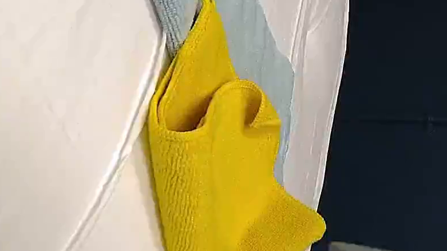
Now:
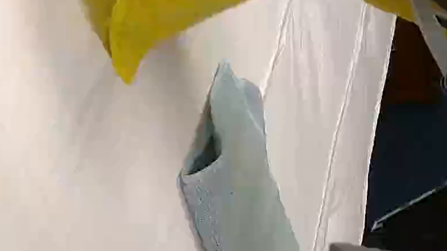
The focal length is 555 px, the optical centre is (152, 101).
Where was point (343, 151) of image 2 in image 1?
out of view
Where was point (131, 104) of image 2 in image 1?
out of view
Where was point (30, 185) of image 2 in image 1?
out of view
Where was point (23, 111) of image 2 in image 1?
out of view
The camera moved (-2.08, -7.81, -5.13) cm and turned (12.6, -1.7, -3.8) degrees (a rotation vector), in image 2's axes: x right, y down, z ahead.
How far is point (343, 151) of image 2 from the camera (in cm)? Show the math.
In image 1: out of view, so can't triangulate
Depth ≈ 73.7 cm
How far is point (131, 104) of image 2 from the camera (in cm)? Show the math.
In image 1: out of view, so can't triangulate
Depth ≈ 29.1 cm
